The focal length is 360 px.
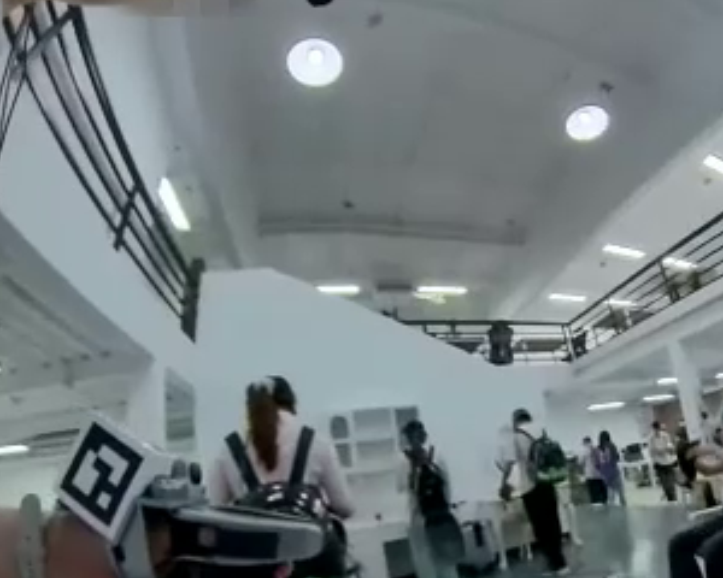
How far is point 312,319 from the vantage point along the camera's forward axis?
161.83 inches

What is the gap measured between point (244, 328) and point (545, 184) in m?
5.14

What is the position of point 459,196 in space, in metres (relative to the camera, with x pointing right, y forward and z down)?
(1.579, 6.436, -1.655)

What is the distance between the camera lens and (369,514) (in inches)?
121.45

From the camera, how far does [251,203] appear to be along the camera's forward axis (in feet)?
21.55

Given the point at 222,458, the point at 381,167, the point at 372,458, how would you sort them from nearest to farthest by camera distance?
1. the point at 222,458
2. the point at 372,458
3. the point at 381,167

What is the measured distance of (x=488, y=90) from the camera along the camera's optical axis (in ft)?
15.48

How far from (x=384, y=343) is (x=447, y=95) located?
11.032 ft

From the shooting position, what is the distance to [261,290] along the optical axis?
4.26 m

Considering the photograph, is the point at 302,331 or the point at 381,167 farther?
the point at 381,167

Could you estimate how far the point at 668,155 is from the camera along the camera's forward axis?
385.4 centimetres

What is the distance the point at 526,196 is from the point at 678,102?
2982 mm

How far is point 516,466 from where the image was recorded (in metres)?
2.73

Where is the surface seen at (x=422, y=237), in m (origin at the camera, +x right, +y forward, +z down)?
(1.124, 7.257, -1.010)

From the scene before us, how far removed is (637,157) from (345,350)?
4.76 metres

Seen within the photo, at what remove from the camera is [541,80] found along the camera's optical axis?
4.43 m

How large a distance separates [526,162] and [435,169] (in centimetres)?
144.6

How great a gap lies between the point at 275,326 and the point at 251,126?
9.715 ft

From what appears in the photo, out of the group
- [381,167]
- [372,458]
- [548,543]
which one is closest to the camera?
[548,543]

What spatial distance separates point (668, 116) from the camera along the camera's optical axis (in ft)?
12.36

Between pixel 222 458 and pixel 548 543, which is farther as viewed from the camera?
pixel 548 543

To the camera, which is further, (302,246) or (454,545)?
(302,246)

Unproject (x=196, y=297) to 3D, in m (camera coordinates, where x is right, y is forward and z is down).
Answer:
(-1.821, 4.347, 0.026)
